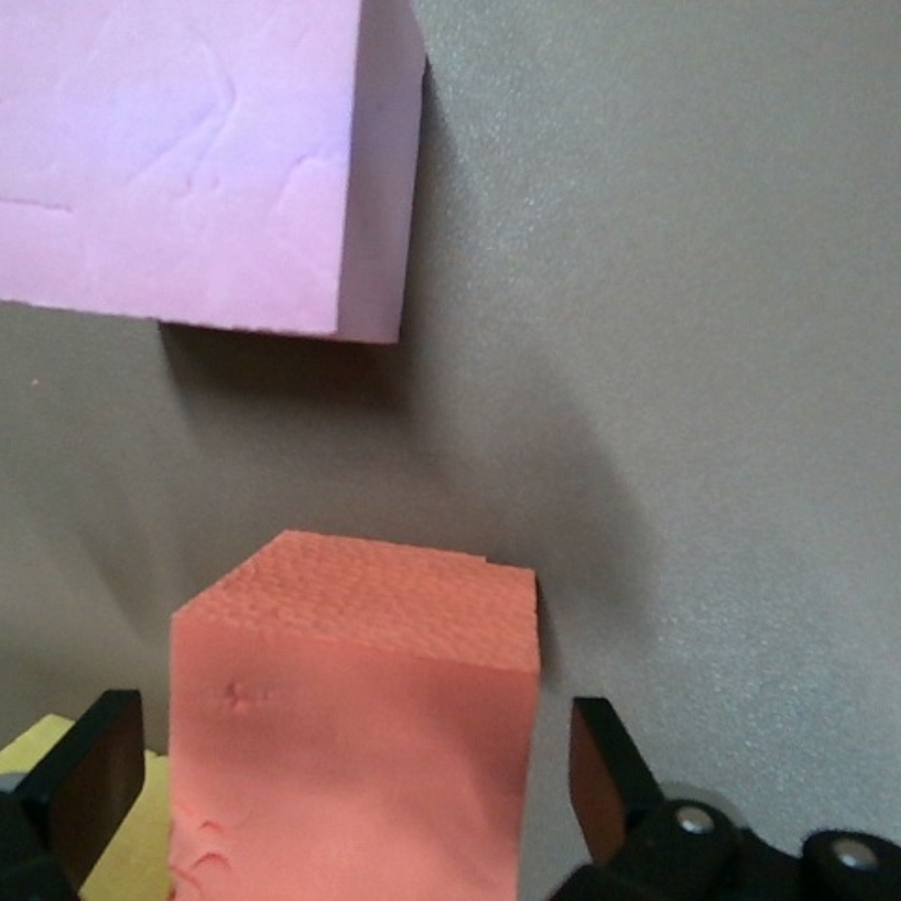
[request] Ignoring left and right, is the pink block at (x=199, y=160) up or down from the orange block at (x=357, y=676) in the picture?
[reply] Up
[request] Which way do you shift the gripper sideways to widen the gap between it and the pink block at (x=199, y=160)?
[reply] Right
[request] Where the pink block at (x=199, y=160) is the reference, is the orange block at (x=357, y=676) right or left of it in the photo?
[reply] Right
